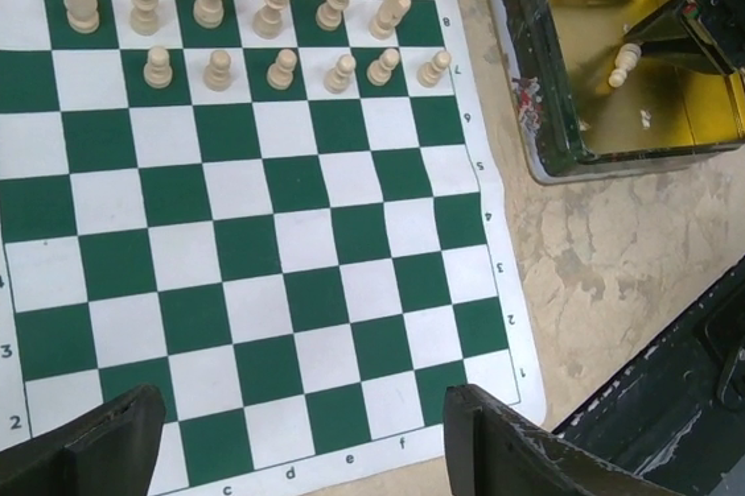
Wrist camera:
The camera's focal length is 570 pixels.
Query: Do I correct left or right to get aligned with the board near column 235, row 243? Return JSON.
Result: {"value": "left"}
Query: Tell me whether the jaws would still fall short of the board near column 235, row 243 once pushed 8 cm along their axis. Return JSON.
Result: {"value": true}
